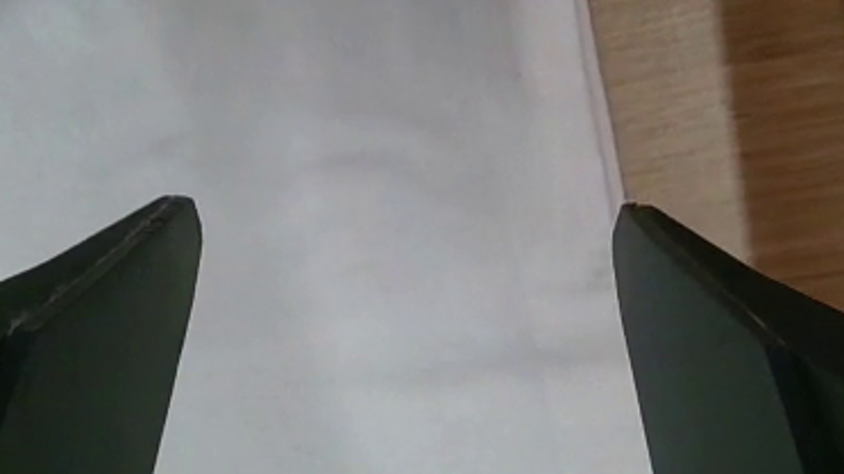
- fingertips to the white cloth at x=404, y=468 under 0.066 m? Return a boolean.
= False
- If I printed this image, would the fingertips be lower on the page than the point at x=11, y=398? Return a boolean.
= False
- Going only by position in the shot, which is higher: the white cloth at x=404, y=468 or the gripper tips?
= The gripper tips
